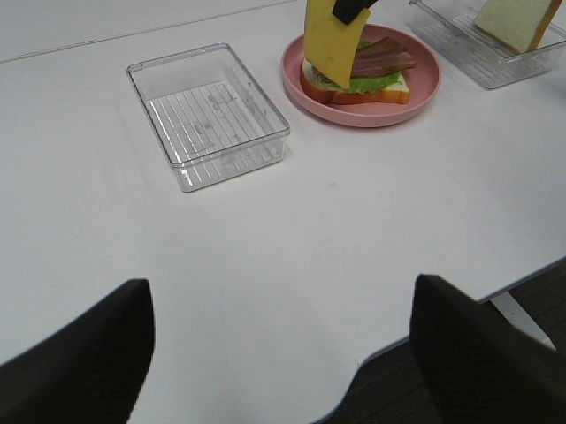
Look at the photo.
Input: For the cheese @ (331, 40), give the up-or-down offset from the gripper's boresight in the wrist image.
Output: up 2 inches
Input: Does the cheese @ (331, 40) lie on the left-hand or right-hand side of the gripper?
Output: right
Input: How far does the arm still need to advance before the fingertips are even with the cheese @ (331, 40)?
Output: approx. 17 inches
